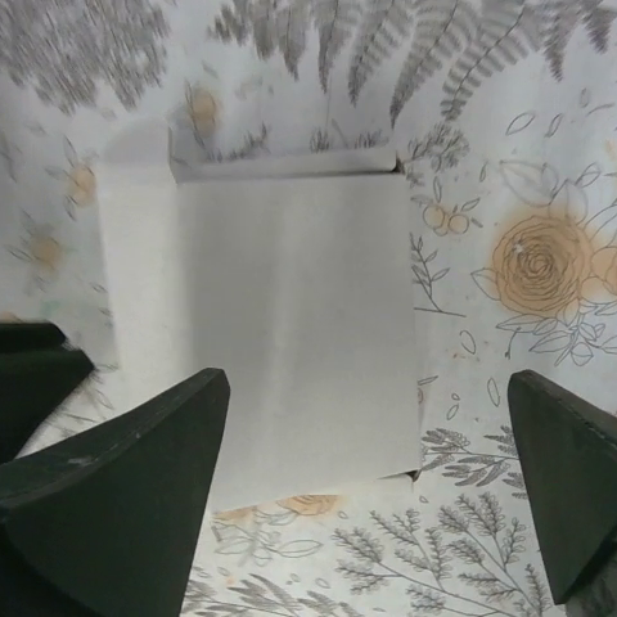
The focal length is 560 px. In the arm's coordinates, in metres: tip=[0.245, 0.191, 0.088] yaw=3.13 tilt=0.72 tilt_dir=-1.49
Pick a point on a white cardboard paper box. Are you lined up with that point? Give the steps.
White cardboard paper box: at (257, 264)
Where the gripper would land, going straight down: (382, 333)
Offset right in the picture: about -0.041 m
Offset up in the picture: about 0.029 m
Picture right, in the arm's axes = (cos(yaw), sin(yaw)) = (cos(3.13), sin(3.13)) = (-1.000, 0.012)
Picture up, in the arm's axes = (-sin(yaw), cos(yaw)) = (-0.012, -1.000)
Move = offset right * picture right + offset up * picture up = -0.041 * (-1.000, 0.012) + 0.029 * (-0.012, -1.000) = (0.041, -0.029) m
Goal = tip + move = (0.245, 0.191) + (0.041, -0.029) = (0.286, 0.162) m
Distance to move = sqrt(0.041^2 + (-0.029)^2) = 0.050 m
Lined up (within 0.02 m)? 0.050 >= 0.02, so no
